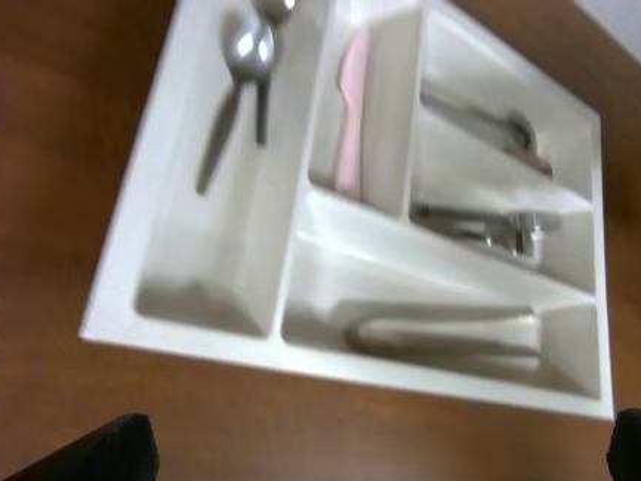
The spoon located at (252, 51) is on the left or the right of the end effector? Tell me briefly.
Aligning the TCP with the spoon located at (252, 51) requires a shift to the left.
Tell me the along-axis distance from the gripper's tips to the spoon located at (252, 51). A rough figure will do. Tell me briefly.
To be level with the spoon located at (252, 51), the gripper must still advance 12 inches.
